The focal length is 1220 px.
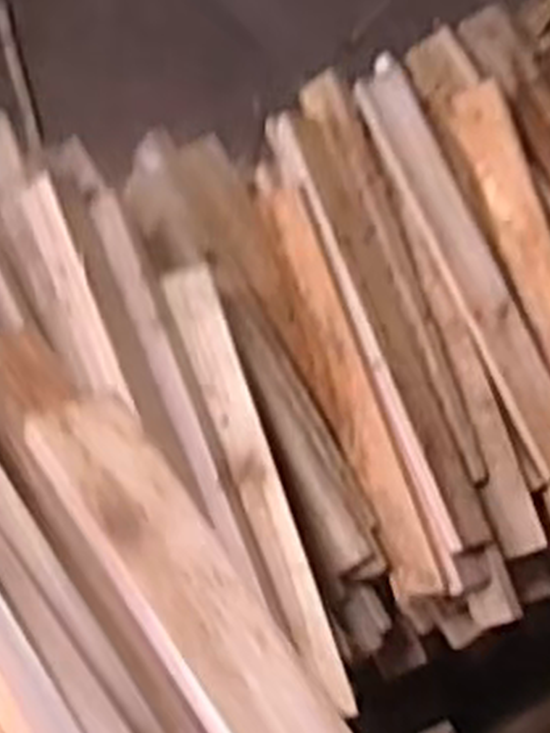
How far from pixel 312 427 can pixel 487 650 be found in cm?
60.9

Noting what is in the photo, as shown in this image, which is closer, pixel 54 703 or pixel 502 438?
pixel 54 703

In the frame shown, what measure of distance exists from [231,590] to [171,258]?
796 millimetres

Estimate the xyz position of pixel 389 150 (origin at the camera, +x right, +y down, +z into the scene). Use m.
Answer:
(0.130, -0.243, 1.424)

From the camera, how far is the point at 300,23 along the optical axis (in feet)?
7.60

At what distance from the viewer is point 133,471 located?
597 millimetres

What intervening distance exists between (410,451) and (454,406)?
0.278ft

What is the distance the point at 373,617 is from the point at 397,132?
550mm

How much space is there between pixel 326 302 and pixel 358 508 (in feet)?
0.76

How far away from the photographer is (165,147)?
53.90 inches

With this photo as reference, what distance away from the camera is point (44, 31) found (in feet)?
7.39

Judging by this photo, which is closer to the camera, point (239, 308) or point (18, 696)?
point (18, 696)

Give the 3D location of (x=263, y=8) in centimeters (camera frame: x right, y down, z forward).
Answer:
(-2.1, -64.1, 229.0)

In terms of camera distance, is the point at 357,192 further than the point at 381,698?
No

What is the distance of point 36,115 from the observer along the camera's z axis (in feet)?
7.39

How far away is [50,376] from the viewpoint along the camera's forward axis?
65.5cm

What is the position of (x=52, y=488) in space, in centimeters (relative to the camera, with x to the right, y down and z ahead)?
(-10.8, 6.0, 59.1)

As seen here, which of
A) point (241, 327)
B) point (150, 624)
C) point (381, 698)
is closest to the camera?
point (150, 624)

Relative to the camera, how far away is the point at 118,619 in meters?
0.55

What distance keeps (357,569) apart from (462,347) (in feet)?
0.97

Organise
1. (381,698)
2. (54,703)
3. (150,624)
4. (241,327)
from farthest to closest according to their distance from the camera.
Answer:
(381,698) → (241,327) → (150,624) → (54,703)

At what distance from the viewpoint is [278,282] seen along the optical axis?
1360 mm

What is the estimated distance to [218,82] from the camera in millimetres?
2275
